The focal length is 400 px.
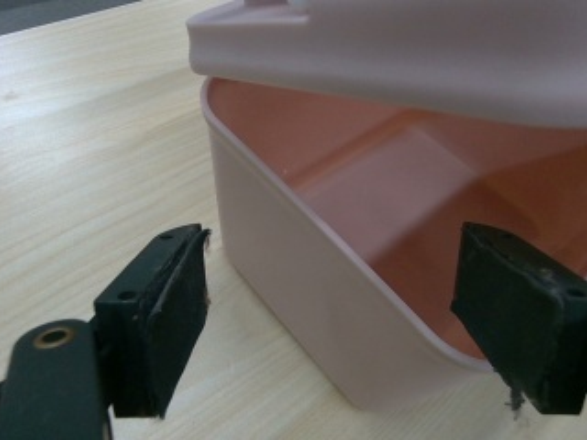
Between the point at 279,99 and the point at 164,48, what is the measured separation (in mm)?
204

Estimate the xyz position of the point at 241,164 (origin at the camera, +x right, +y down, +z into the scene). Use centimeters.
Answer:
(-2.1, -2.3, 16.3)

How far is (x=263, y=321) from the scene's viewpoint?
23.9 centimetres

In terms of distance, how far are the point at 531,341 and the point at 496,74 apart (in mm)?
50

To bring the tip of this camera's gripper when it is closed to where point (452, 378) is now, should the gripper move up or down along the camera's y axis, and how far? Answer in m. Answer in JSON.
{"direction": "down", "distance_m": 0.046}

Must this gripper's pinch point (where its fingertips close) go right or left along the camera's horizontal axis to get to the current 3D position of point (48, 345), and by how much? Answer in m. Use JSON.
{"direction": "left", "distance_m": 0.050}

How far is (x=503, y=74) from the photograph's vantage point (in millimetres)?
71

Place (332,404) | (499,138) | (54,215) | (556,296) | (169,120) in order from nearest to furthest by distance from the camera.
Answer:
(556,296) → (332,404) → (54,215) → (499,138) → (169,120)

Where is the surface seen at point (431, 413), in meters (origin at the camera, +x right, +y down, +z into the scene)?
(0.077, 0.108, 0.219)

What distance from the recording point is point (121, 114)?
1.054ft

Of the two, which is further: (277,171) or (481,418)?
(277,171)

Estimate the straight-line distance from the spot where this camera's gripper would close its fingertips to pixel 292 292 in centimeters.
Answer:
8.5

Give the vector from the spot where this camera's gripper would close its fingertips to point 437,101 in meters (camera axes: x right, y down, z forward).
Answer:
(0.018, -0.032, -0.031)

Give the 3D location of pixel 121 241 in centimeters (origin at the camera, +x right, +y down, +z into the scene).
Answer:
(-11.1, 1.4, 25.9)

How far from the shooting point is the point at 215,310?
0.787 feet

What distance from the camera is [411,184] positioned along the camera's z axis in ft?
1.01

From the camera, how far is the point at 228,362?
22.4 cm

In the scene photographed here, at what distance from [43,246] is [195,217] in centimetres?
9.5

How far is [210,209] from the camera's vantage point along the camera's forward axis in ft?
0.92

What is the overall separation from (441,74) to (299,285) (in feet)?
0.40

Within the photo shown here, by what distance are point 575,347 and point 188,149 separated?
11.17 inches

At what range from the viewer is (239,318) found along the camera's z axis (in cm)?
23.9

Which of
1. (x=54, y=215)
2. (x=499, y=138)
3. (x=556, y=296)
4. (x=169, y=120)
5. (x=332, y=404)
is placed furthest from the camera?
(x=169, y=120)

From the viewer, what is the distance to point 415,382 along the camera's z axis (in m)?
0.15

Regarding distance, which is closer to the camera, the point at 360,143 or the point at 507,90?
the point at 507,90

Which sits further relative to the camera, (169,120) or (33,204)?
(169,120)

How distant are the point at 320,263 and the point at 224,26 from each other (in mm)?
89
